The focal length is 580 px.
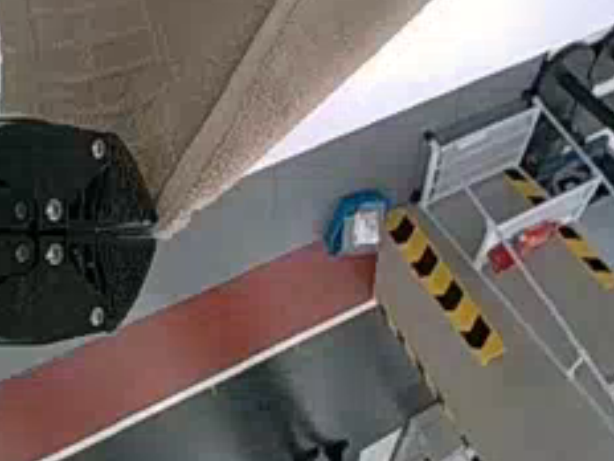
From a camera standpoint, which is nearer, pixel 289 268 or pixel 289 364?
pixel 289 268

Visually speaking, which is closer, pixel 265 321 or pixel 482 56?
pixel 482 56

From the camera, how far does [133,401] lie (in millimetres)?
2866

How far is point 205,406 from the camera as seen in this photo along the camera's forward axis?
3.351m

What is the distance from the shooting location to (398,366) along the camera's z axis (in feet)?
15.129

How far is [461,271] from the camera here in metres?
2.399

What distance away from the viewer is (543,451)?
2094 millimetres

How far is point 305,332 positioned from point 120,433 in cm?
109.1

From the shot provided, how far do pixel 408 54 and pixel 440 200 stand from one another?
2012 millimetres

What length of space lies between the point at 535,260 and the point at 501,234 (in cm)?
45.8

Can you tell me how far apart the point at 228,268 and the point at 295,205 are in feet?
1.291

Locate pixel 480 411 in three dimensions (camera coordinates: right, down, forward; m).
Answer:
(0.764, 0.797, 2.477)

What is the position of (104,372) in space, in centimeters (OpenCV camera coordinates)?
(-86.4, 60.8, 253.1)

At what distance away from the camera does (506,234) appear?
85.45 inches

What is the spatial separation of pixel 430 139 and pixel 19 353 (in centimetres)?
173.8

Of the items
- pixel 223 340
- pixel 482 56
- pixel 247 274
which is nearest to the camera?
pixel 482 56

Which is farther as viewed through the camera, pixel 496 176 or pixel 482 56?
pixel 496 176

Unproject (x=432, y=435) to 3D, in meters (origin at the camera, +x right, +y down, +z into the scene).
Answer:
(1.566, 2.544, 7.029)

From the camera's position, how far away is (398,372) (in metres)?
4.743

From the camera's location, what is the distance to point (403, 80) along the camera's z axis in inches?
27.14

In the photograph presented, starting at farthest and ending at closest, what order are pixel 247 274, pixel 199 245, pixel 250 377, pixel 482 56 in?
pixel 250 377
pixel 247 274
pixel 199 245
pixel 482 56

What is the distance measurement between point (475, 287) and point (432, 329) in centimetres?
35.8

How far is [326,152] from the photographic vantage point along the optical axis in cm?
209.0
